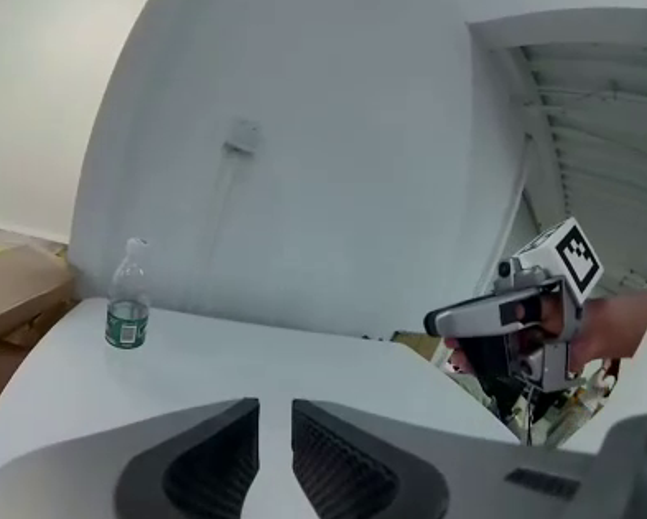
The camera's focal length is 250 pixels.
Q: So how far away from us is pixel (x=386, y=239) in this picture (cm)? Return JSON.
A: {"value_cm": 102.1}
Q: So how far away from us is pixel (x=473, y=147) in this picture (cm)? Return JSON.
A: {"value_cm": 123.9}
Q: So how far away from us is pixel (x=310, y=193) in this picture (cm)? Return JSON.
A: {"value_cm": 77.6}
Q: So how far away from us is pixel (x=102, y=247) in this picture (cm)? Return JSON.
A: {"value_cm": 47.1}
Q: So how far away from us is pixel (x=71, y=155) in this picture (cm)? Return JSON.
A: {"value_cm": 53.8}
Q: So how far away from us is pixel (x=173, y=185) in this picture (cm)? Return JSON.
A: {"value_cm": 55.1}
